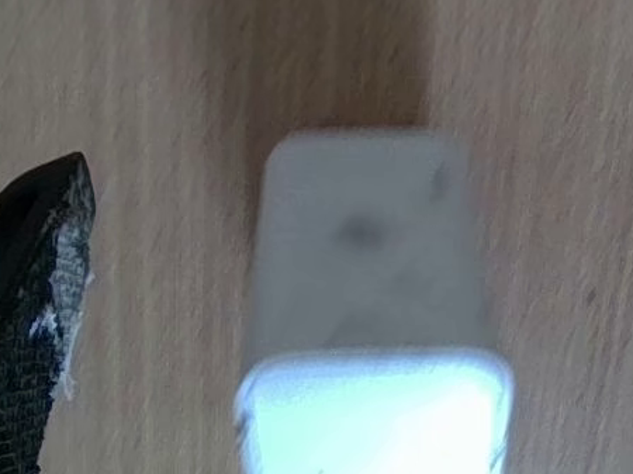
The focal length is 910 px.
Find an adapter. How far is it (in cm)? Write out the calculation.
Location: (374, 414)
Opposite edges: (237, 415), (511, 415)
Size in pixels = 511 - 237 = 274 px
Physical size ≈ 3.2 cm
Depth = focal length × physical size / size in pixels = 910 × 3.2 / 274 = 10.6 cm
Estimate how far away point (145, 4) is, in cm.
16.0
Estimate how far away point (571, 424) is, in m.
0.183
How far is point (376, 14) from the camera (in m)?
0.159
